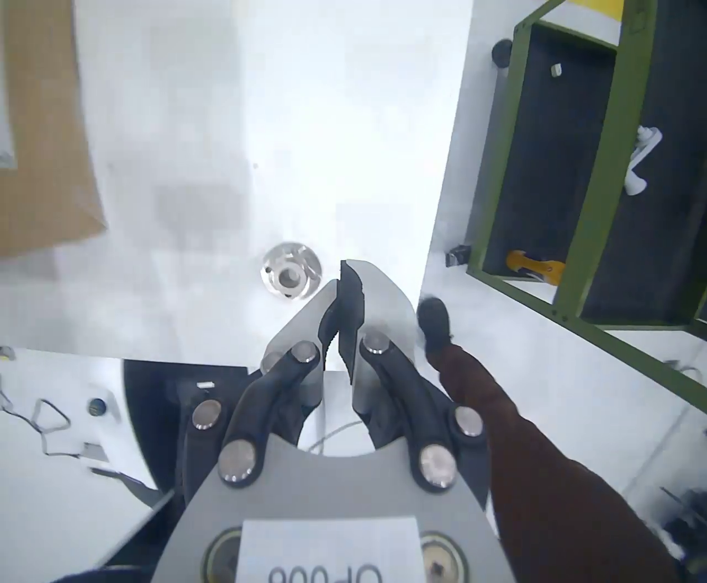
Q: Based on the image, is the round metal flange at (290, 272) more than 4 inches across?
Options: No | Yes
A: No
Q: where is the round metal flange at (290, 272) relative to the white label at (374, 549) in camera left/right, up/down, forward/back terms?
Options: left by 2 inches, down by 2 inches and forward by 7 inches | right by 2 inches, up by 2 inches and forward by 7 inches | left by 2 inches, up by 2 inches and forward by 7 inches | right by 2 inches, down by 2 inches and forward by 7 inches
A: left by 2 inches, up by 2 inches and forward by 7 inches
